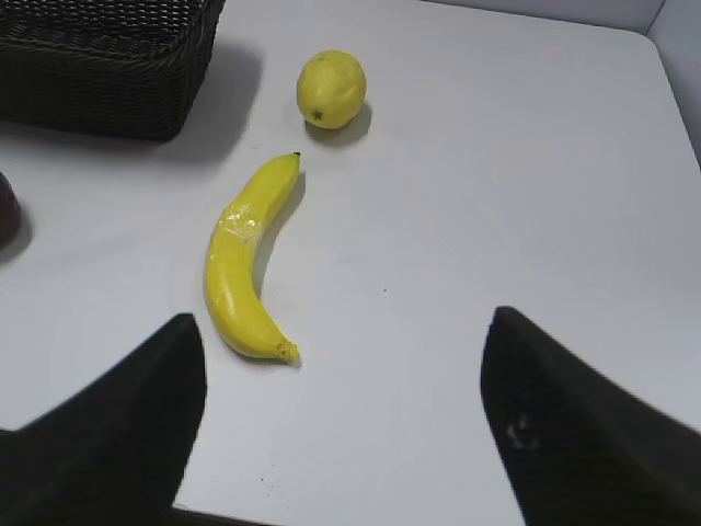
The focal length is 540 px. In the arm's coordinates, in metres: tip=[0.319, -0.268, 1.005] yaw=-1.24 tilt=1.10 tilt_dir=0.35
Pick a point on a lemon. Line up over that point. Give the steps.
Lemon: pixel (333, 88)
Going straight down, the gripper lands: below the picture
Error right in the picture ~ -0.012 m
Error up in the picture ~ 0.330 m
Picture right, in the arm's axes = (cos(yaw), sin(yaw)) = (cos(-1.24), sin(-1.24)) = (0.325, -0.946)
Picture up, in the arm's axes = (-sin(yaw), cos(yaw)) = (0.946, 0.325)
Move = error right * picture right + error up * picture up = -0.012 * (0.325, -0.946) + 0.330 * (0.946, 0.325) = (0.308, 0.119) m
Target = tip + move = (0.319, -0.268) + (0.308, 0.119) = (0.627, -0.149) m
Length of the move = sqrt(0.308**2 + 0.119**2) = 0.330 m
Lined up before the move (within 0.02 m)? 0.330 >= 0.02, so no
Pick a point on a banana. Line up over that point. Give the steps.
Banana: pixel (245, 263)
Going straight down, the gripper lands: below the picture
Error right in the picture ~ -0.074 m
Error up in the picture ~ 0.169 m
Picture right, in the arm's axes = (cos(yaw), sin(yaw)) = (cos(-1.24), sin(-1.24)) = (0.325, -0.946)
Picture up, in the arm's axes = (-sin(yaw), cos(yaw)) = (0.946, 0.325)
Move = error right * picture right + error up * picture up = -0.074 * (0.325, -0.946) + 0.169 * (0.946, 0.325) = (0.136, 0.125) m
Target = tip + move = (0.319, -0.268) + (0.136, 0.125) = (0.455, -0.143) m
Length of the move = sqrt(0.136**2 + 0.125**2) = 0.185 m
Lined up before the move (within 0.02 m)? 0.185 >= 0.02, so no
